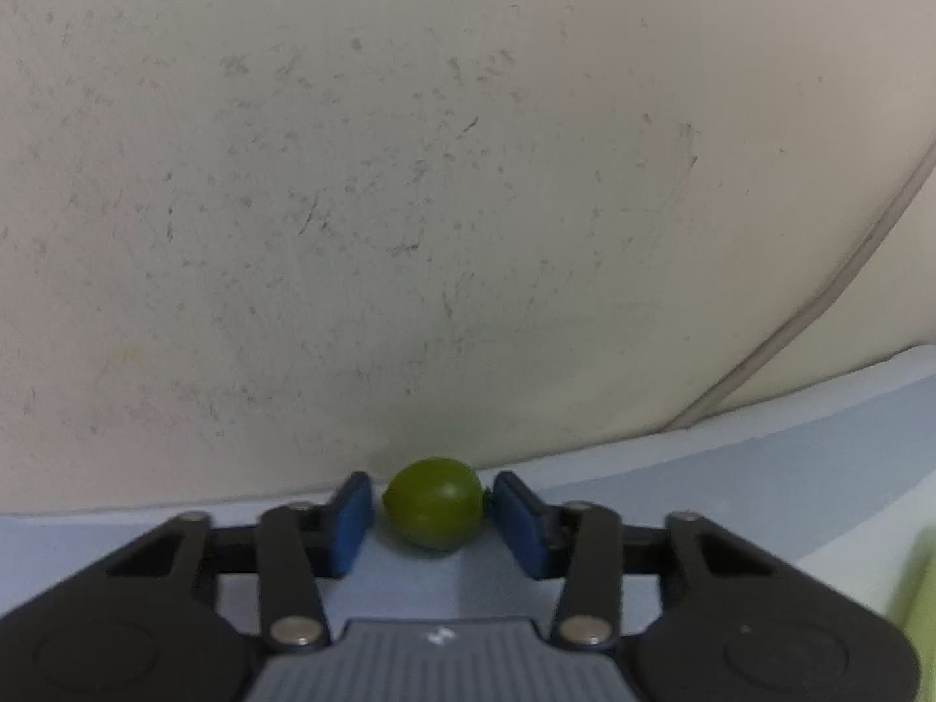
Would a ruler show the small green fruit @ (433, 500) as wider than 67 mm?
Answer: No
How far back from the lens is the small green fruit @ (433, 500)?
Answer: 13.1 cm
